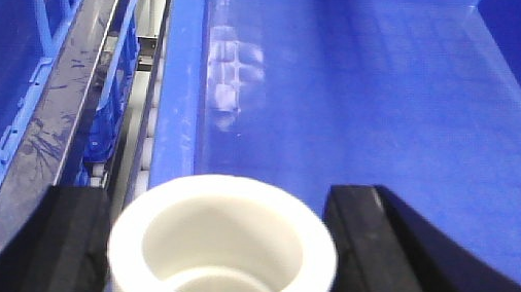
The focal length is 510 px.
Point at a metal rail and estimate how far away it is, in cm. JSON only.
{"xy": [47, 156], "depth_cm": 35.7}
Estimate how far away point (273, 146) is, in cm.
41.3
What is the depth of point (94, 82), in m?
0.429
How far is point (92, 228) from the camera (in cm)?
9.6
